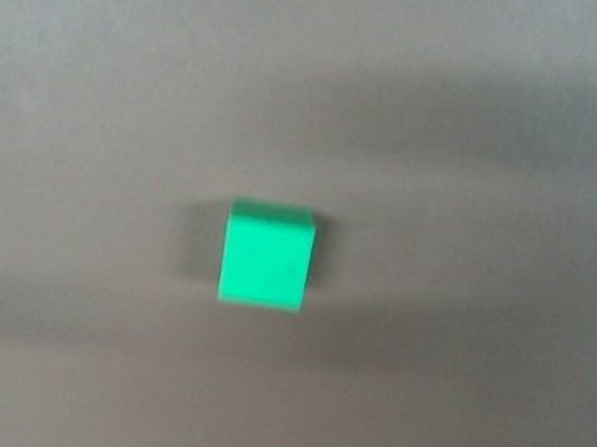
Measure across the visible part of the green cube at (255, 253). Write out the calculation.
Real size ≈ 3.6 cm
Endpoints: (223, 249), (311, 261)
Apparent size = √((311 - 223)² + (261 - 249)²) = 89 px
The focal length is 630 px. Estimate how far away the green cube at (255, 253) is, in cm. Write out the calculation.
Depth = focal length × real size / apparent size = 630 × 3.6 / 89 = 25.5 cm
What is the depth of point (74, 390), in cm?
32.3
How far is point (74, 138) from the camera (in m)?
0.272
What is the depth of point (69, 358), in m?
0.315
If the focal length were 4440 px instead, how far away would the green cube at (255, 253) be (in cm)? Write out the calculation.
Depth = focal length × real size / apparent size = 4440 × 3.6 / 89 = 179.6 cm
